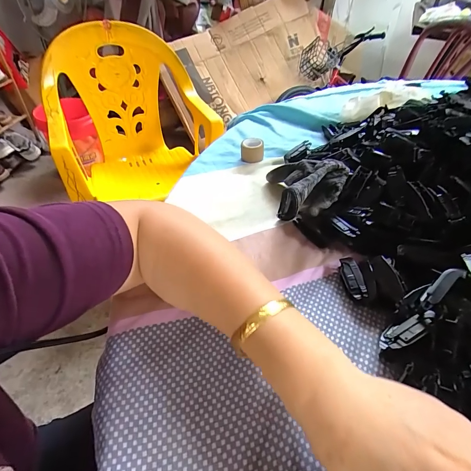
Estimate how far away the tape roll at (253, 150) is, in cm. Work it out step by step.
Edge pixels: (252, 137), (252, 163)
Real span: about 3.9 cm
Span in the image = 163 - 137 = 26 px
Focal length: about 300 px
Distance from the camera = focal length * real span / span in the image = 300 * 3.9 / 26 = 45.0 cm
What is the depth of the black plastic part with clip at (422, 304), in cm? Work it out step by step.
Edge pixels: (448, 269), (393, 349)
Real span: about 8.0 cm
Span in the image = sqrt((448 - 393)^2 + (349 - 269)^2) = 97 px
Distance from the camera = focal length * real span / span in the image = 300 * 8.0 / 97 = 24.7 cm
